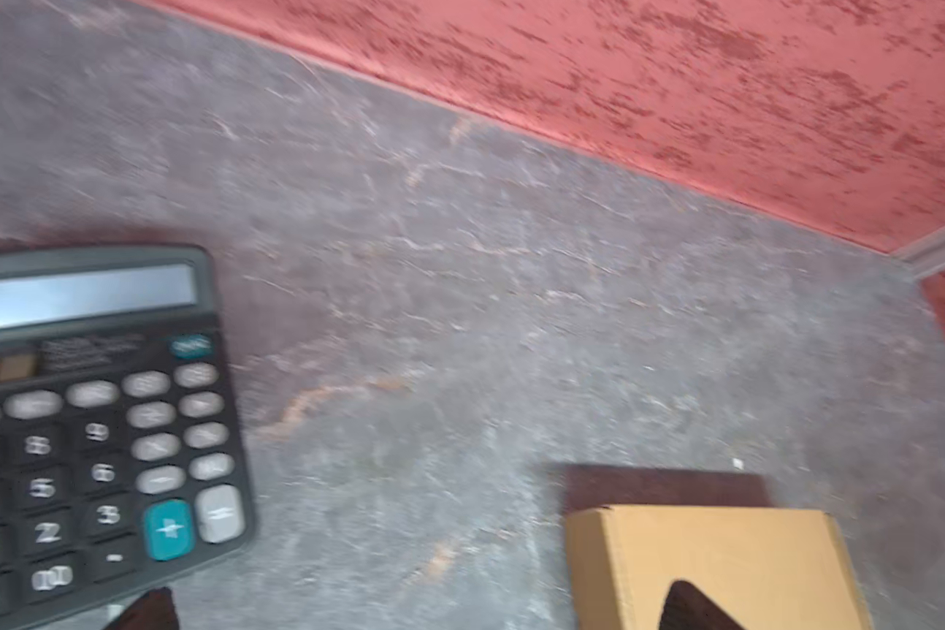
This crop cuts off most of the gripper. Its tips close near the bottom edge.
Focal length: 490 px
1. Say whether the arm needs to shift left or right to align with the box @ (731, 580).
Right, judging by the image.
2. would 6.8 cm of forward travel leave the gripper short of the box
yes
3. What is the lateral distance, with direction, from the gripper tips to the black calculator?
My estimate is 14.8 cm left.
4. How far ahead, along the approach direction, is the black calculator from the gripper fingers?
Around 11.1 cm to go.
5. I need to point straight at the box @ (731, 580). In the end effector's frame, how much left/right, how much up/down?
It's 19.1 cm right and 16.9 cm down.
